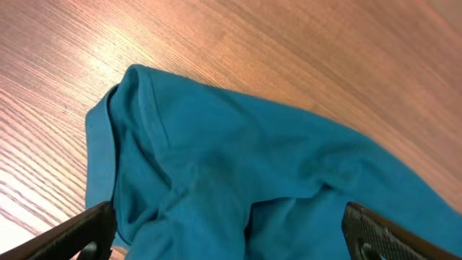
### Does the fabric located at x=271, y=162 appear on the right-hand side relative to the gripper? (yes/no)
Yes

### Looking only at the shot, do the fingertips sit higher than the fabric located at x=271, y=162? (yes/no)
No

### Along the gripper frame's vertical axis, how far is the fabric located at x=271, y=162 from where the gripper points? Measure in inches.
4.0 down

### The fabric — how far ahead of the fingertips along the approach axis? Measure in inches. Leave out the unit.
7.4

